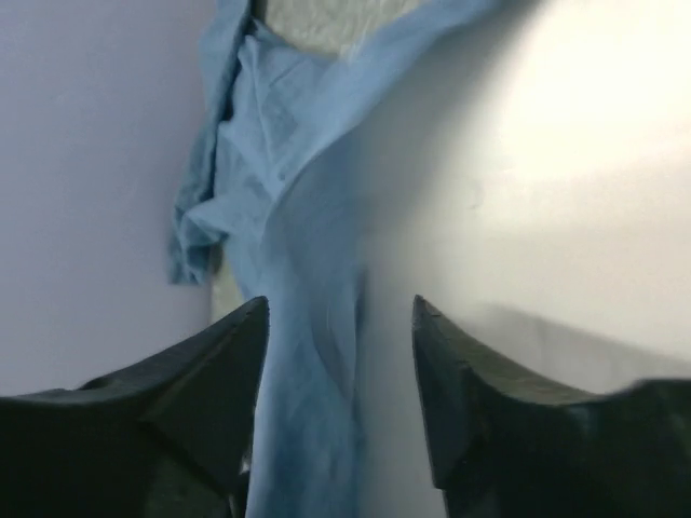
How far is the point at <64, 228> located from the point at <502, 301>? (in centimetres) A rough figure will do.
53

Need to know the nearer one: the point at <278, 92> or the point at <527, 389>.
point at <527, 389>

ok so the point at <621, 398> and the point at <502, 301>, which one is further away from the camera in this shot
point at <502, 301>

what depth is the point at <429, 325> at
(in centimetres) A rough figure will do.
12

How far is the point at <64, 228> from me, looking through this camera? (in centimetres) A rough figure will do.
53

What's the depth of the point at <675, 366> in this frame? (in centimetres) A rough figure will do.
20

